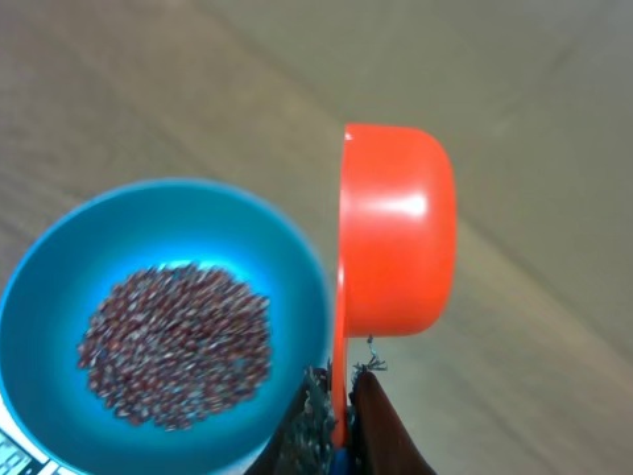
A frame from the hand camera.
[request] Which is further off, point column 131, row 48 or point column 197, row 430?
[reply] Point column 131, row 48 lies farther out.
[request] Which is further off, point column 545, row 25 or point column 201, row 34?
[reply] Point column 201, row 34 lies farther out.
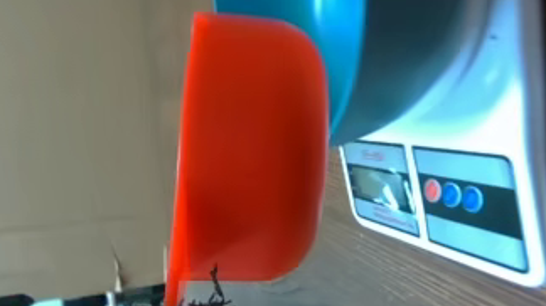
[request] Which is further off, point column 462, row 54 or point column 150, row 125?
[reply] Point column 150, row 125 lies farther out.
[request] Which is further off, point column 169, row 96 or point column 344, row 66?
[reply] Point column 169, row 96 lies farther out.
